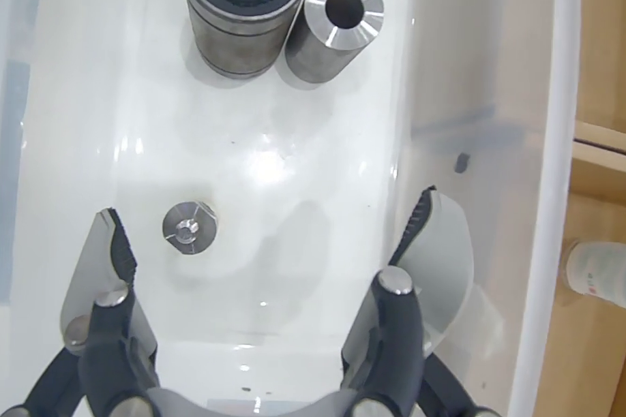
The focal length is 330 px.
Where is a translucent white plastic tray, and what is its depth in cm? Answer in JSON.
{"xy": [551, 58], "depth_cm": 11.0}
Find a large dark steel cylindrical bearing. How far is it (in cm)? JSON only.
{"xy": [244, 17], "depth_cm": 12.4}
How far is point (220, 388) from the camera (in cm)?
20.3
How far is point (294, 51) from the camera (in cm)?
17.5
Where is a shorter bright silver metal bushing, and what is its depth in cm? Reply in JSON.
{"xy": [335, 28], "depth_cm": 14.6}
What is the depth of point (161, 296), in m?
0.20
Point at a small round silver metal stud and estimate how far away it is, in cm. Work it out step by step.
Position in the image: (190, 226)
Edges: (171, 207), (209, 245)
Apparent span = √((209 - 171)² + (245 - 207)²) = 54 px
Physical span ≈ 2.4 cm
Depth = focal length × physical span / apparent span = 330 × 2.4 / 54 = 14.7 cm
